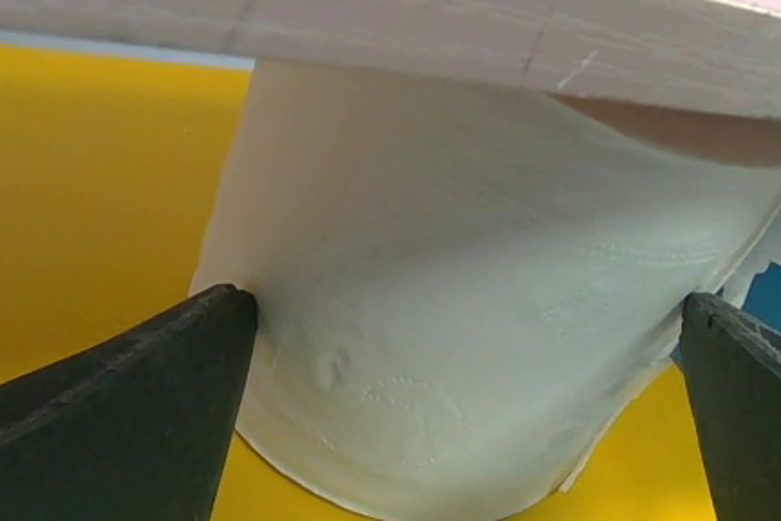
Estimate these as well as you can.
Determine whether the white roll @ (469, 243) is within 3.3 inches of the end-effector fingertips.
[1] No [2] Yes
[2] Yes

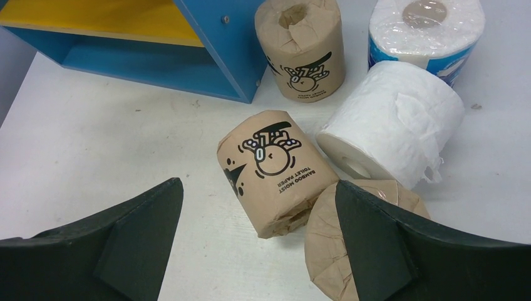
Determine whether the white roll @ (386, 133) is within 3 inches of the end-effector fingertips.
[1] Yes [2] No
[2] No

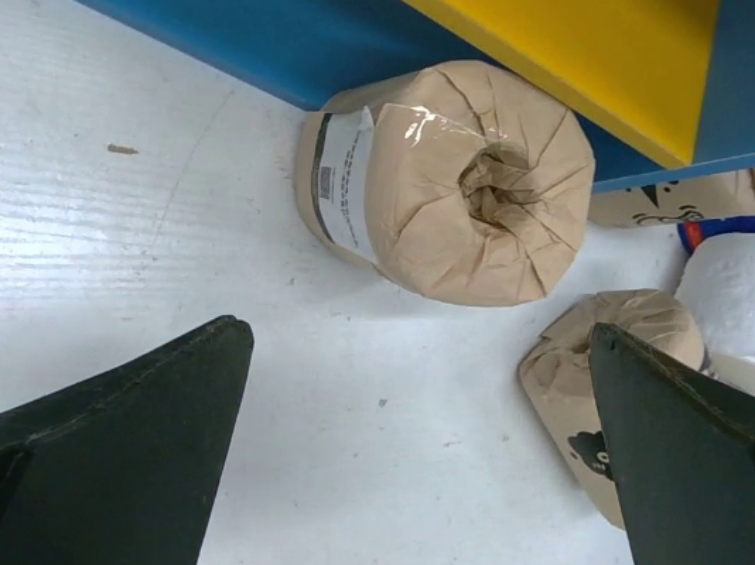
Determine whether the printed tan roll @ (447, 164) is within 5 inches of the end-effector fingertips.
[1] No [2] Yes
[2] Yes

